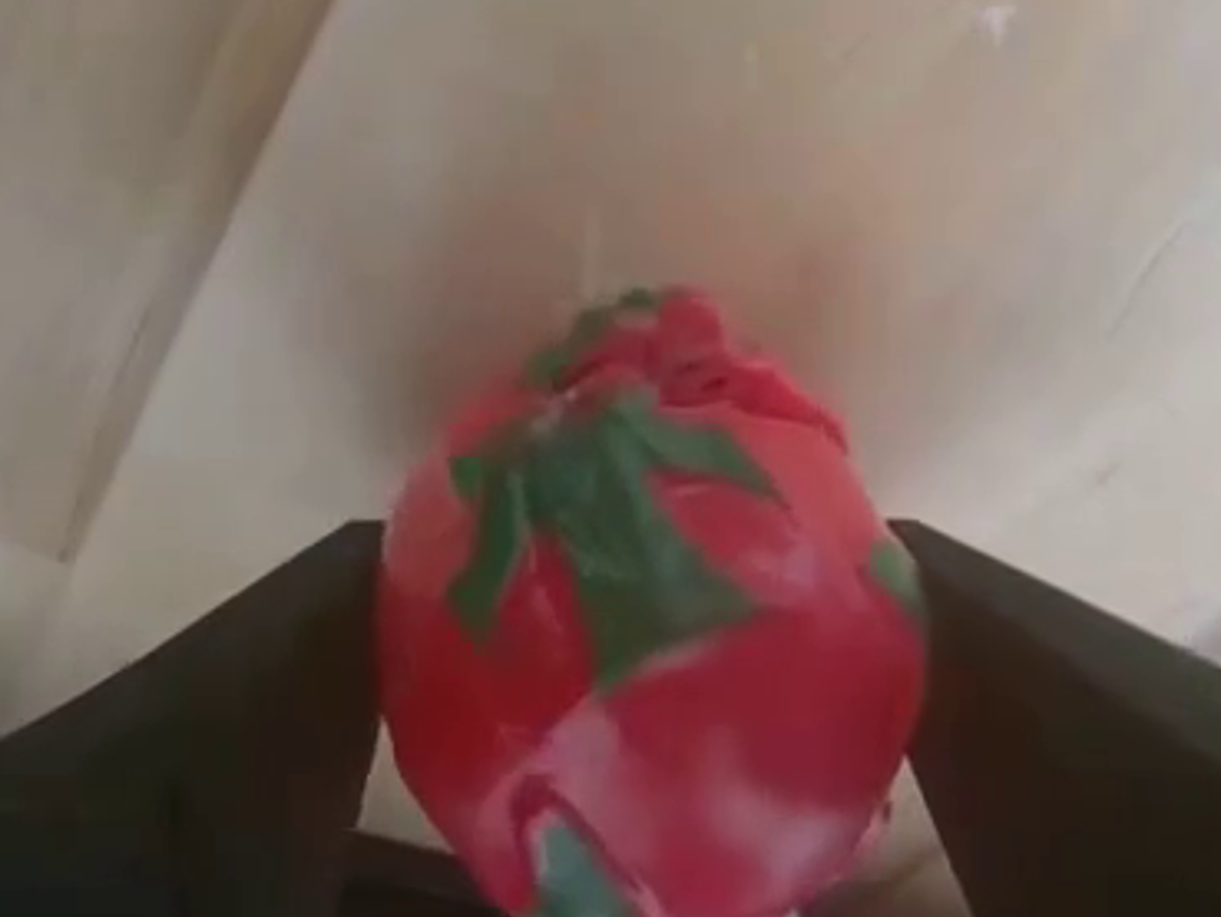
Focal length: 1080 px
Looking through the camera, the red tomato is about 7.4 cm away.
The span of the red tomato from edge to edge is 4.2 cm.
